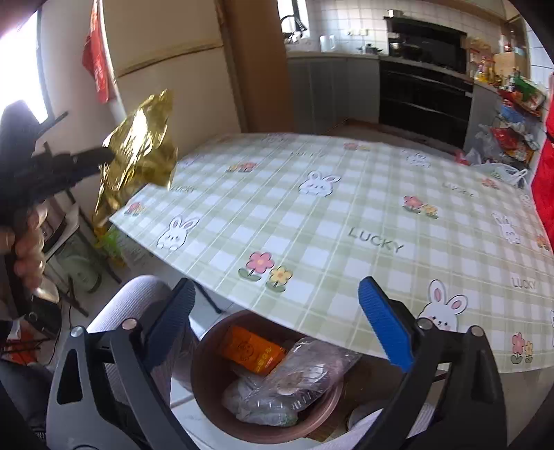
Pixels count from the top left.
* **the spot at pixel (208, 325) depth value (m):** 0.735
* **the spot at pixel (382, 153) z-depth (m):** 0.524
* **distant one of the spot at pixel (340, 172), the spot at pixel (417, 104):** spot at pixel (417, 104)
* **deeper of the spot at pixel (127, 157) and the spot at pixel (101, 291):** spot at pixel (101, 291)
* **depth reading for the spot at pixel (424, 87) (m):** 1.247
